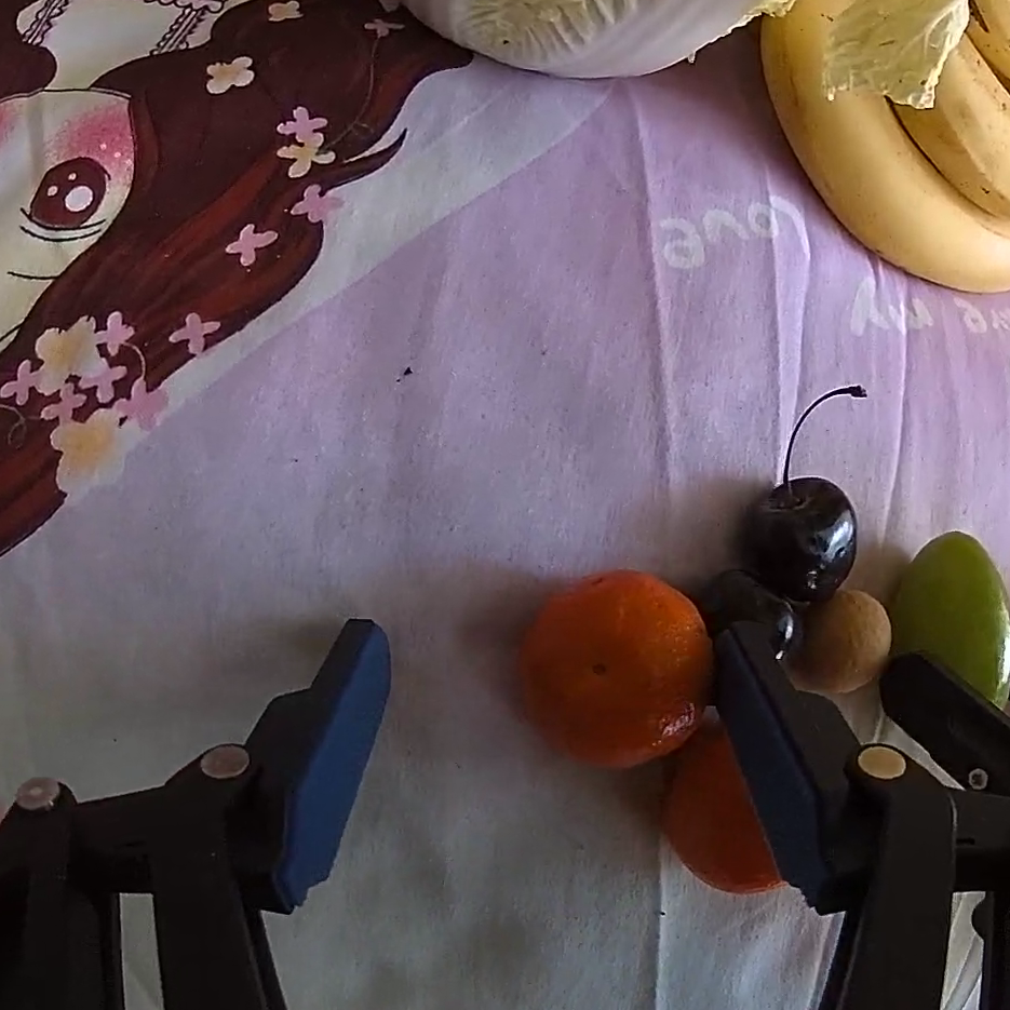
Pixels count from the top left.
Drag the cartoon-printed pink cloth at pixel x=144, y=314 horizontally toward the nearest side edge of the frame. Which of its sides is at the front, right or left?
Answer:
Left.
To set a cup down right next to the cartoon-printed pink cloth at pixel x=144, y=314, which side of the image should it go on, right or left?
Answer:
Left.
